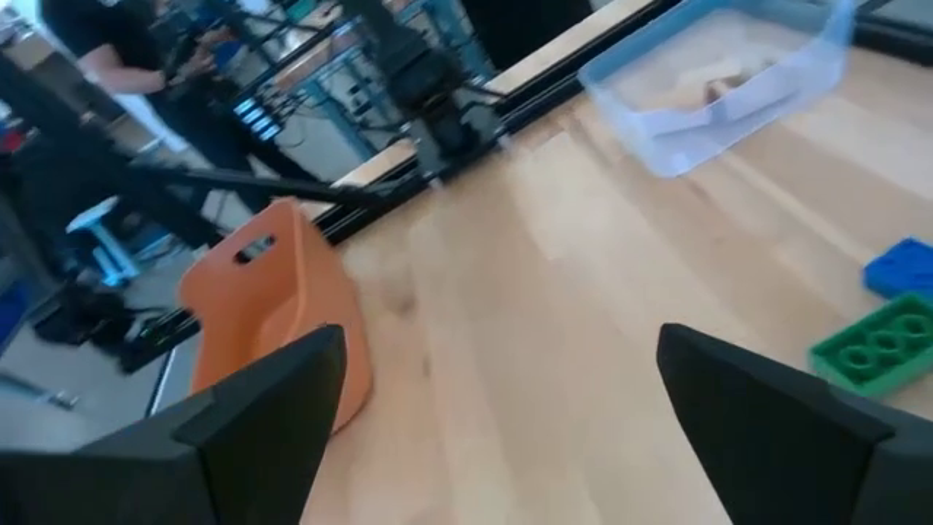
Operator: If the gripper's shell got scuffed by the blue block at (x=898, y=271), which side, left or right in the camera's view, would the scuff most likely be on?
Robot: Right.
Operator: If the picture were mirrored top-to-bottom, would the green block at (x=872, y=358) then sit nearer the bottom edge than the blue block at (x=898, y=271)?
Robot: No.
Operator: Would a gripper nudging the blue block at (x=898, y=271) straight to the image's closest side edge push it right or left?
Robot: Right.
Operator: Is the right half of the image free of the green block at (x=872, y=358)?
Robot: No.
